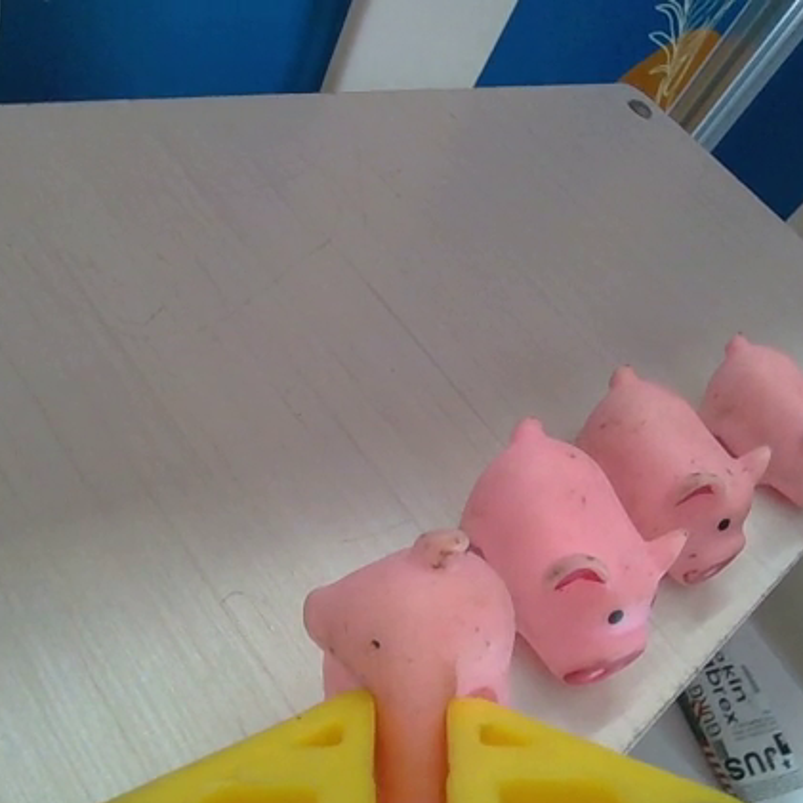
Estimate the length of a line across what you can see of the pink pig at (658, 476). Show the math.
True size ~ 4.1 cm
Endpoints: (580, 431), (743, 526)
Apparent size = sqrt((743 - 580)**2 + (526 - 431)**2) = 189 px
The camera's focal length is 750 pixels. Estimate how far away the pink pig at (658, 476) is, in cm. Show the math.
Depth = focal length * true size / apparent size = 750 * 4.1 / 189 = 16.3 cm
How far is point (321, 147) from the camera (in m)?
0.221
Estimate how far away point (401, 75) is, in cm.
48.0
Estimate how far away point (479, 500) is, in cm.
14.8
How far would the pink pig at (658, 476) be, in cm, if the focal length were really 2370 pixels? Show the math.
Depth = focal length * true size / apparent size = 2370 * 4.1 / 189 = 51.4 cm
